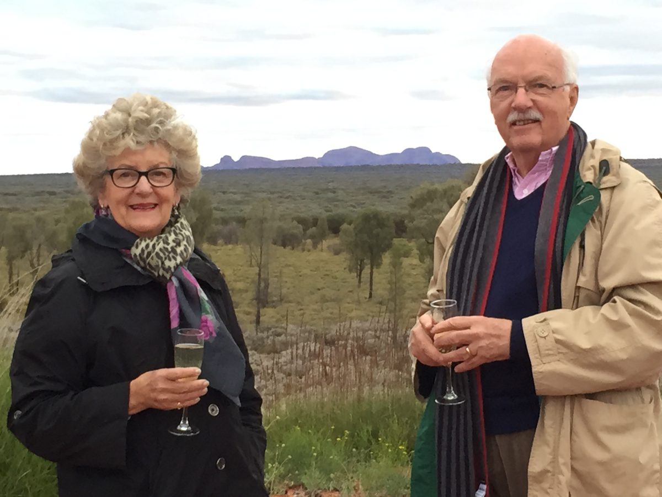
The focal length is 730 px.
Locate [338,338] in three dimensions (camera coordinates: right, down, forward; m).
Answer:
(0.08, 1.01, 8.14)

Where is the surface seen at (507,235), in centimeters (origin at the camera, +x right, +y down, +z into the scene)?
(66, -5, 271)

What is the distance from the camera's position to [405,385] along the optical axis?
610cm

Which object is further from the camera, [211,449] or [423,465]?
[423,465]

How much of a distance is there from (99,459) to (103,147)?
0.96 meters

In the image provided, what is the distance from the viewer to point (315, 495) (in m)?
4.61

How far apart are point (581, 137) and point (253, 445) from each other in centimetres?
164

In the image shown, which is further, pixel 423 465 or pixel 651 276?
pixel 423 465

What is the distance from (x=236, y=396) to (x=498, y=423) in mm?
951

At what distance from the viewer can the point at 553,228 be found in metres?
2.51

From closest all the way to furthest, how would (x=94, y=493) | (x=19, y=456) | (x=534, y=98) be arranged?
(x=94, y=493) → (x=534, y=98) → (x=19, y=456)

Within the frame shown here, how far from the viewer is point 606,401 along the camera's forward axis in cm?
242

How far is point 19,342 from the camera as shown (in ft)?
7.16

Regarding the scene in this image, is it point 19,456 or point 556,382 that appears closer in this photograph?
point 556,382

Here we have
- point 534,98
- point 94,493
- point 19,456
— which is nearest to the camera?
point 94,493

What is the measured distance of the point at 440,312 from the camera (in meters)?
2.59

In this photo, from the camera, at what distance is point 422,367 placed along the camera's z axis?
2955mm

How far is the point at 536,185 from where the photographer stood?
2742 mm

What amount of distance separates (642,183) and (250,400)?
1569mm

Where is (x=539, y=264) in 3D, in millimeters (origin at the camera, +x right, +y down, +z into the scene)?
(716, 56, 2502)

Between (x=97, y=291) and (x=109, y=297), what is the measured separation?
45 millimetres

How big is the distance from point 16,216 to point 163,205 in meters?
18.5

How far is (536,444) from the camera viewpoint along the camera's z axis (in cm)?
246
